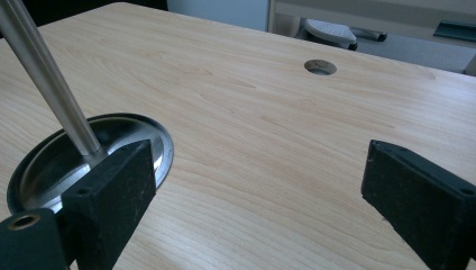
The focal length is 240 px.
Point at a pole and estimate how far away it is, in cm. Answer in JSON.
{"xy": [53, 84], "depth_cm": 17.3}
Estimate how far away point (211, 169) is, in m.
0.236
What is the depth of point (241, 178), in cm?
22.9
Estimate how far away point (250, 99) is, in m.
0.318
